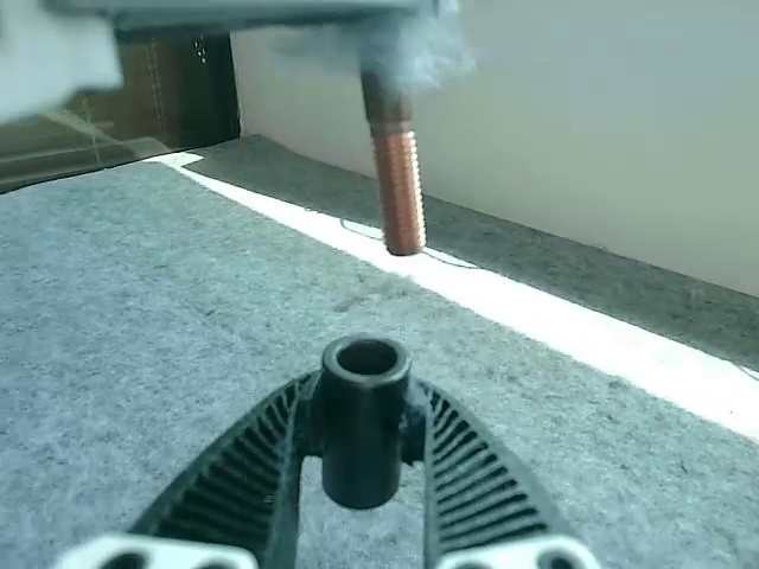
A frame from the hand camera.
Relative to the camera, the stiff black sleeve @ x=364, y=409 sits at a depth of 0.109 metres.
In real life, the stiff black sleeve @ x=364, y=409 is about 0.039 metres long.
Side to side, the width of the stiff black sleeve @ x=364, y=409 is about 0.019 metres.
